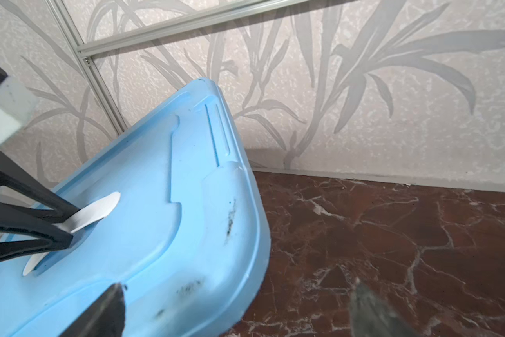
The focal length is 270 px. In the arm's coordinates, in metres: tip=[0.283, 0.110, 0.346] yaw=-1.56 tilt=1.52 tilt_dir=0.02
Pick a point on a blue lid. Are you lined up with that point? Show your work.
Blue lid: at (182, 239)
Going straight down, the gripper lands: below the image
Offset right in the image ≈ -0.032 m
Offset up in the image ≈ 0.044 m
Image right, in the arm's axes = (cos(yaw), sin(yaw)) = (cos(-1.56), sin(-1.56)) = (0.011, -1.000)
Image up, in the arm's axes = (-sin(yaw), cos(yaw)) = (1.000, 0.011)
Move = offset right × image right + offset up × image up = -0.032 × (0.011, -1.000) + 0.044 × (1.000, 0.011) = (0.044, 0.032) m
Goal = tip + move = (0.283, 0.110) + (0.044, 0.032) = (0.327, 0.142) m
Length of the move = √(0.044² + 0.032²) = 0.054 m
Lined up (within 0.02 m)? 0.054 ≥ 0.02, so no
